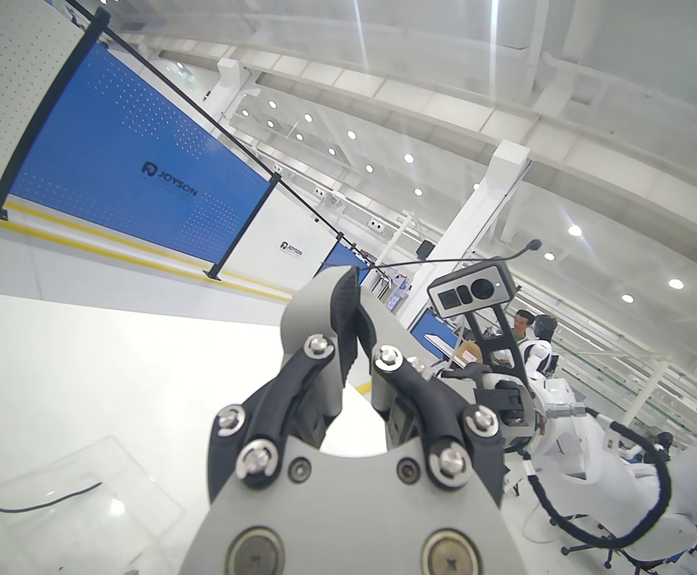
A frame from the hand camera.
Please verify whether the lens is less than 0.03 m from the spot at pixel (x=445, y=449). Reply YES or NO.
NO
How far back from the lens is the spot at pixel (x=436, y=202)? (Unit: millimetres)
about 6147 mm
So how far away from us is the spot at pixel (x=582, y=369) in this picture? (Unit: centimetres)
about 481.4 cm
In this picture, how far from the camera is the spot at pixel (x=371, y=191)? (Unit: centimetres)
about 644.7 cm
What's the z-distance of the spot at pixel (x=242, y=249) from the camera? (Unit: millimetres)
about 2518 mm
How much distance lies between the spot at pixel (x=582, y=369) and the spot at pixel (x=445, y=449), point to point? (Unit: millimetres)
about 6652 mm
